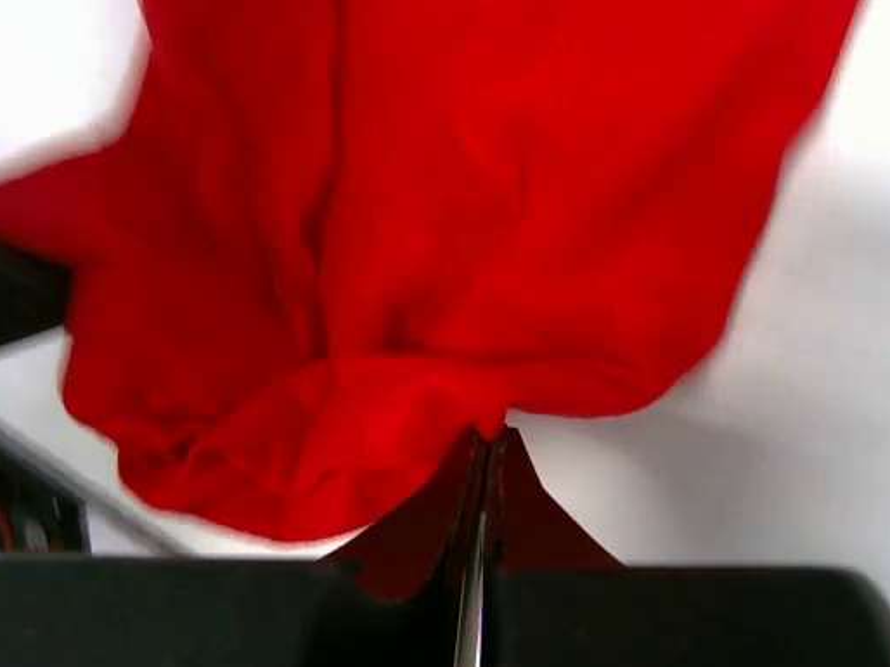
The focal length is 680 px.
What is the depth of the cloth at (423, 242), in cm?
18.5
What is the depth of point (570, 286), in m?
0.197
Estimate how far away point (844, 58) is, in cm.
16.2
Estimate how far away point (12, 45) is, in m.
0.298
